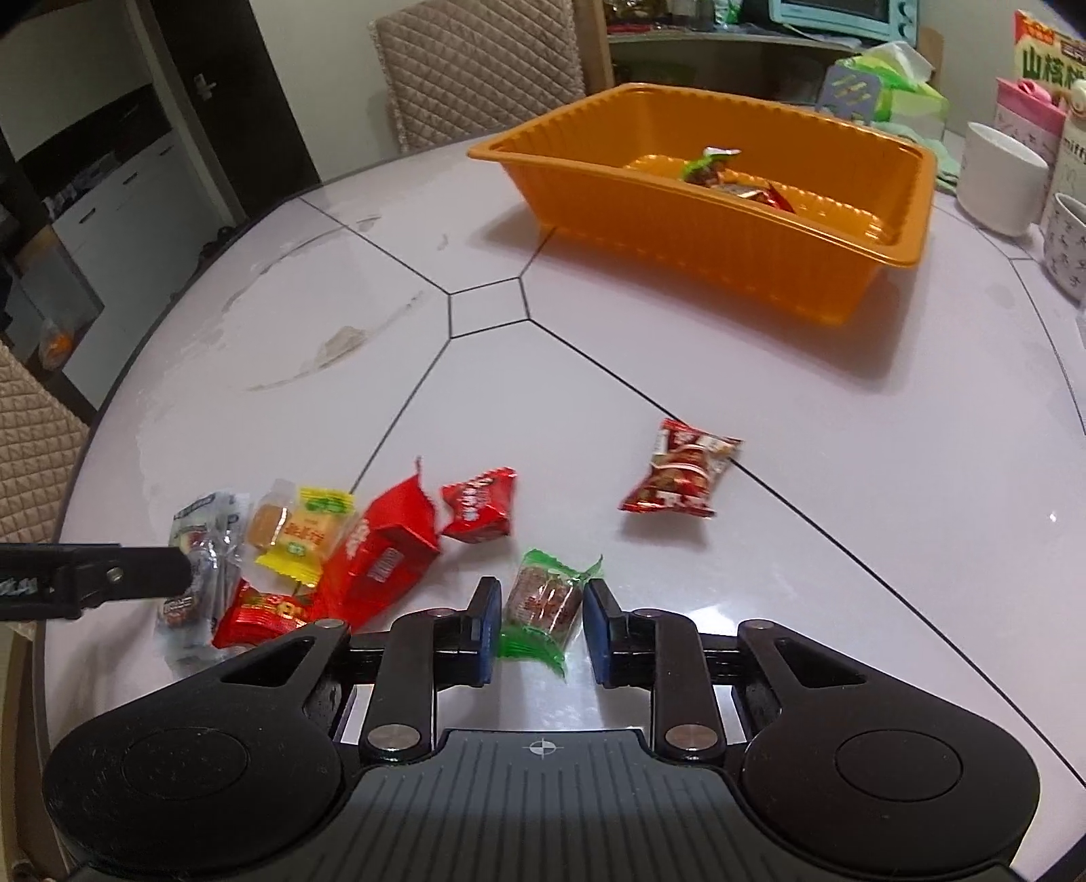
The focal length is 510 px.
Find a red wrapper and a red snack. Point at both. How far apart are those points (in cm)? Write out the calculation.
Red wrapper: pixel (386, 552), depth: about 17.3 cm
Red snack: pixel (480, 503), depth: about 18.4 cm
Offset in the image plane: about 3.7 cm
Depth offset = 18.4 - 17.3 = 1.1 cm
Straight-line distance = sqrt(offset in the image plane^2 + depth offset^2) = sqrt(3.7^2 + 1.1^2) = 3.9 cm
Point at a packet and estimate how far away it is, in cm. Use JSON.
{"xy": [544, 598], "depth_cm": 14.2}
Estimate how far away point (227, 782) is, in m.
0.042
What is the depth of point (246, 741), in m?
0.050
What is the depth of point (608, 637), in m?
0.099
